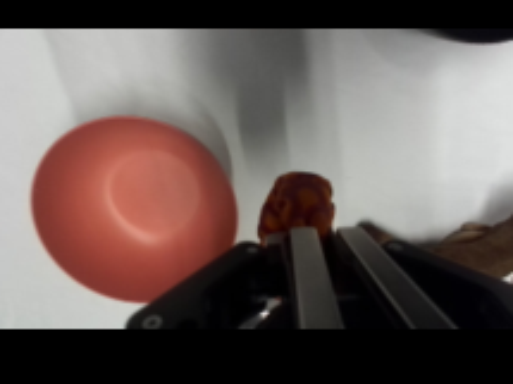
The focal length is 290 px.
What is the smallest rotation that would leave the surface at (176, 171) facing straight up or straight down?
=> about 2°
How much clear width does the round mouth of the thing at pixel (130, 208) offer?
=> about 16 centimetres
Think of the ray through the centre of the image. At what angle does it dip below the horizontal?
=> about 70°
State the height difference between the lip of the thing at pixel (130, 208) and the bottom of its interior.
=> about 6 centimetres
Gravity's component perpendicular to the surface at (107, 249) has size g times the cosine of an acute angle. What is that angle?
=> about 61°
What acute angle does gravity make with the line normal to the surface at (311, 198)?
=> about 53°
